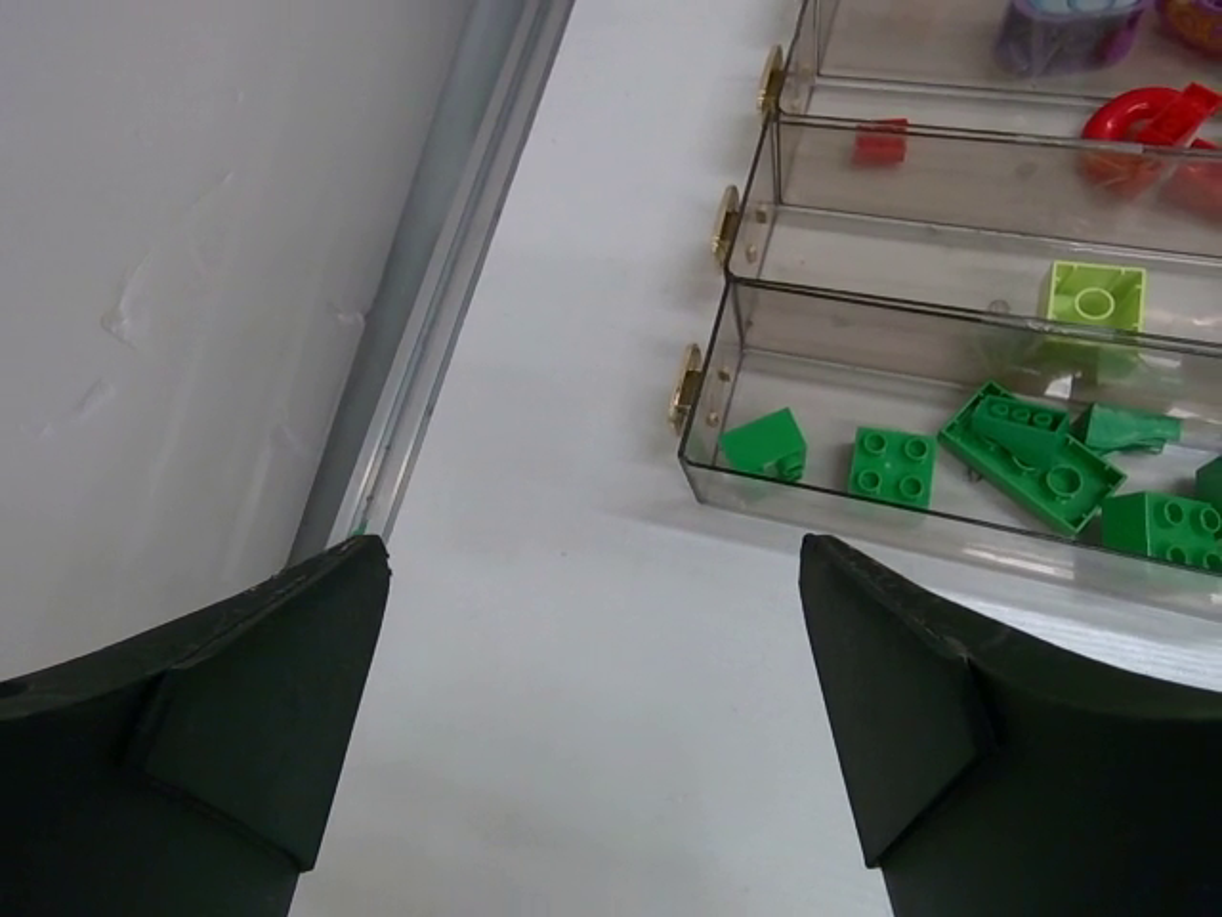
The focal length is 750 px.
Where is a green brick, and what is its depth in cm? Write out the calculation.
Pixel: (892, 459)
Edges: (851, 461), (932, 473)
Size in pixels = sqrt((932 - 851)^2 + (473 - 461)^2) = 82 px
Physical size: about 3.2 cm
Distance from the camera = focal length * physical size / size in pixels = 750 * 3.2 / 82 = 29.3 cm
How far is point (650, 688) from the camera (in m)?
0.313
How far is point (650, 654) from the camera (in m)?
0.317
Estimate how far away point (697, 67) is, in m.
0.410
